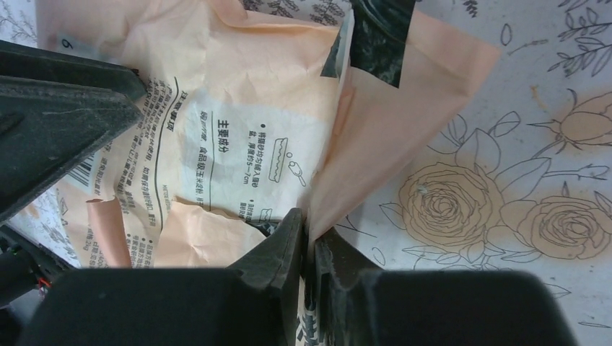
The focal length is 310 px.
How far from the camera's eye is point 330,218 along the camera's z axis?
0.12m

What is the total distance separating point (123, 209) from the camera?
172mm

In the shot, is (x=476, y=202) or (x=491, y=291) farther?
(x=476, y=202)

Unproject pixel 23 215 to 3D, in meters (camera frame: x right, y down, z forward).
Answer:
(-0.369, 0.051, 0.399)

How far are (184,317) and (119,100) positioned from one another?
0.11m

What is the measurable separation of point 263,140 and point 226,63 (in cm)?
3.3

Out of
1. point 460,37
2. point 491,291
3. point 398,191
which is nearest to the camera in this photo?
point 491,291

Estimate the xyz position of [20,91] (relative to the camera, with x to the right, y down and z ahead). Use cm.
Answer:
(-9.6, -2.8, 10.2)

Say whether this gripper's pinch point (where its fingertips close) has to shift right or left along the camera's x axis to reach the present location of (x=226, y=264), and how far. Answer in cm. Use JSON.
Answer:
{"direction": "left", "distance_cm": 4.2}

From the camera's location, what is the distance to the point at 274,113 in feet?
0.40

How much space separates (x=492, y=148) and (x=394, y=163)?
3.6cm

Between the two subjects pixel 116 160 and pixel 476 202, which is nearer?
pixel 476 202

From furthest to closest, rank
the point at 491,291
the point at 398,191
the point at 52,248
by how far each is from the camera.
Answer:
the point at 52,248 > the point at 398,191 > the point at 491,291

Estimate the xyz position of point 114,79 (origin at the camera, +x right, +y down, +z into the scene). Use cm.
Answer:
(-8.4, -4.2, 13.3)

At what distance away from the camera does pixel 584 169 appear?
0.341 feet

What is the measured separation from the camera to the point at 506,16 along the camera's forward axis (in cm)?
9.9

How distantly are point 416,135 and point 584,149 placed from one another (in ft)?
0.18

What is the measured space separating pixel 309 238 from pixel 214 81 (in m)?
0.07

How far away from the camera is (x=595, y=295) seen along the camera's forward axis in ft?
0.38

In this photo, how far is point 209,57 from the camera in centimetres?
11.7

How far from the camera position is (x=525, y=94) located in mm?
104

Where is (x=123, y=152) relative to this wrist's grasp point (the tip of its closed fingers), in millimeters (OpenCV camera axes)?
(-91, -30, 4)

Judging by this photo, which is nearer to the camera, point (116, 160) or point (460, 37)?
point (460, 37)

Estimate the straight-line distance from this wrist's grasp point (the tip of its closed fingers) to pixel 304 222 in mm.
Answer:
23

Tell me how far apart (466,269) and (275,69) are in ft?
0.39

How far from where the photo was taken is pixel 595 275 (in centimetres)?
11.4

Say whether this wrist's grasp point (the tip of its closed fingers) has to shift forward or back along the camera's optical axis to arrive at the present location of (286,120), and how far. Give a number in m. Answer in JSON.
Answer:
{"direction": "back", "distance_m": 0.026}
